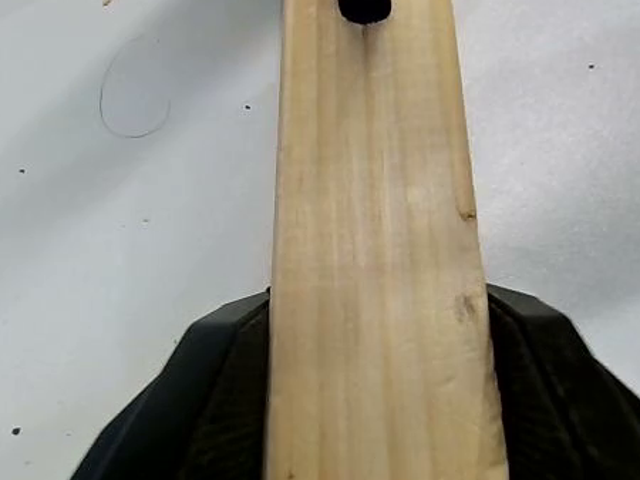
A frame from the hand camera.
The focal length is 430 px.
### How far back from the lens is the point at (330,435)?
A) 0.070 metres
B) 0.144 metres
A

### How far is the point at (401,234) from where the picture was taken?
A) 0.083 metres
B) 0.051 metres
A

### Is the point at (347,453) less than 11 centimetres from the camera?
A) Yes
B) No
A

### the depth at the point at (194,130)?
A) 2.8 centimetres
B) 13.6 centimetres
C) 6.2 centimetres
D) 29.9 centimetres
B

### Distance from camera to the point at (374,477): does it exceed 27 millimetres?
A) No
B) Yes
B

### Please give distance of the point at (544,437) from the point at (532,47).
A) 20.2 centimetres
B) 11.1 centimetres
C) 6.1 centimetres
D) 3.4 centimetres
B

